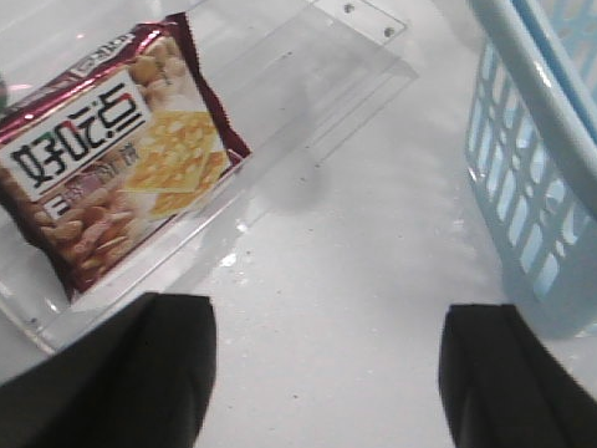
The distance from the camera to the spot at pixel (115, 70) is 34 cm.
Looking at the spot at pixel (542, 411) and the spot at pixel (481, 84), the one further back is the spot at pixel (481, 84).
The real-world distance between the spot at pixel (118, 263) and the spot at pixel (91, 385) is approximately 32 cm.
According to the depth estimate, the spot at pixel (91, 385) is 8 cm from the camera.
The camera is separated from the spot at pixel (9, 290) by 41 cm.
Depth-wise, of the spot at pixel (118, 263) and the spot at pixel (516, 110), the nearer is the spot at pixel (516, 110).
